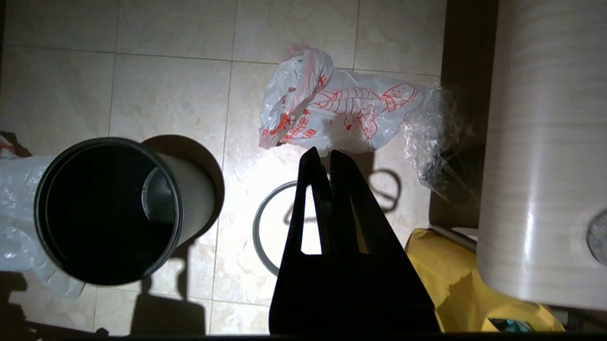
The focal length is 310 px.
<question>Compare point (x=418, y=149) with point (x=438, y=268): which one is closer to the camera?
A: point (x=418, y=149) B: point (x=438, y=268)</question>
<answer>B</answer>
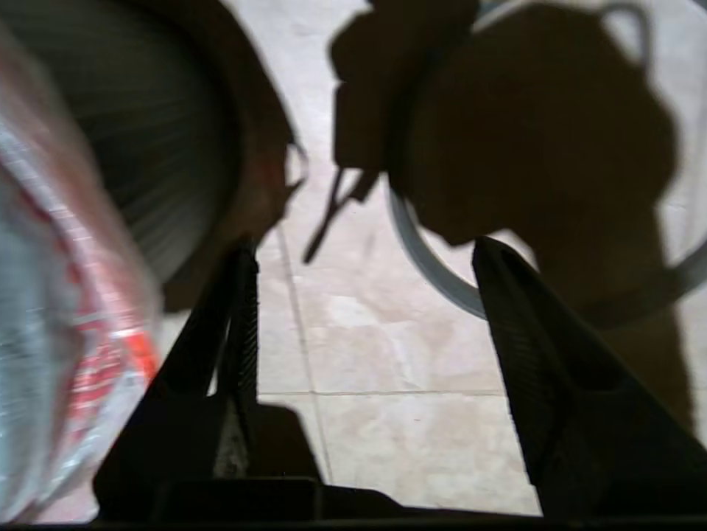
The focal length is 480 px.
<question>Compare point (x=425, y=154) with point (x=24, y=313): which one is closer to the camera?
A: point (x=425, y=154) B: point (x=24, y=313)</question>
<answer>B</answer>
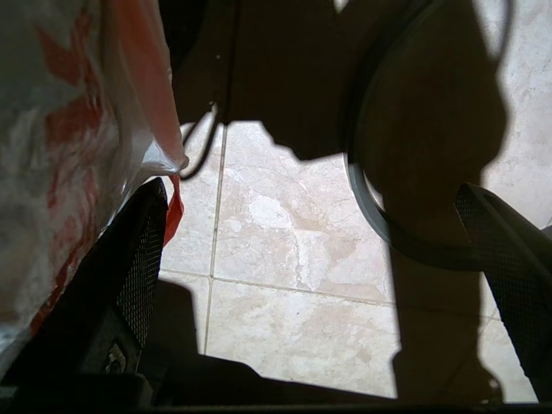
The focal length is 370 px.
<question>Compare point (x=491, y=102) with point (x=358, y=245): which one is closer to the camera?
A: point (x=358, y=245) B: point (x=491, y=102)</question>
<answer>B</answer>
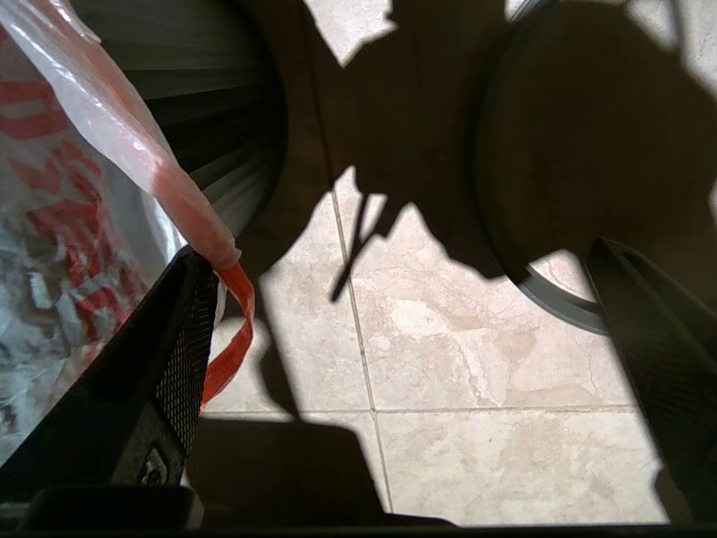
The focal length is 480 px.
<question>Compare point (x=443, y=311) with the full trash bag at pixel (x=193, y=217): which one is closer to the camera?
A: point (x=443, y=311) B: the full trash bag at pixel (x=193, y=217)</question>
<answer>B</answer>
